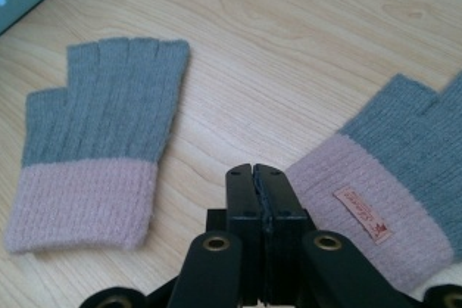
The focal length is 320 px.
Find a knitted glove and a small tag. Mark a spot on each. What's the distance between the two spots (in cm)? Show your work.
Knitted glove: at (97, 121), depth ≈ 20.3 cm
Small tag: at (350, 199), depth ≈ 17.8 cm
Gap across the image ≈ 15.9 cm
Depth gap = 20.3 − 17.8 = 2.5 cm
Straight-line distance = √(gap across the image² + depth gap²) = √(15.9² + 2.5²) = 16.1 cm
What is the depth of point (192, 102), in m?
0.215
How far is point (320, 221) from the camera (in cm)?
17.5
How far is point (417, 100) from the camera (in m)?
0.200
